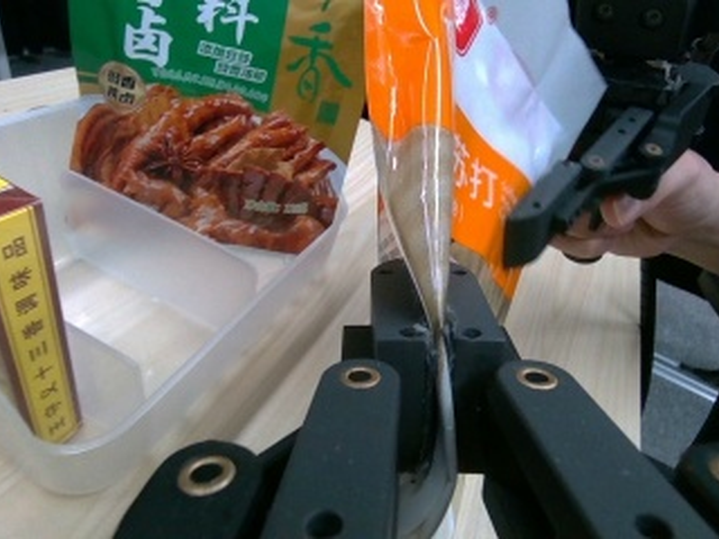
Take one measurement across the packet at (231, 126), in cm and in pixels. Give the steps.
Physical size: about 15.3 cm
Edge pixels: (79, 126), (356, 126)
Apparent size = 356 - 79 = 277 px
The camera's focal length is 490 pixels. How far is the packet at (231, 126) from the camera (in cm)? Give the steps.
Distance = focal length * physical size / apparent size = 490 * 15.3 / 277 = 27.1 cm
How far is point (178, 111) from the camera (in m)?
0.261
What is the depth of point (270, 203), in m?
0.313
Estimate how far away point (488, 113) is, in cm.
14.9
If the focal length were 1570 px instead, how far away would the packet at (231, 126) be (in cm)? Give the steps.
Distance = focal length * physical size / apparent size = 1570 * 15.3 / 277 = 86.7 cm
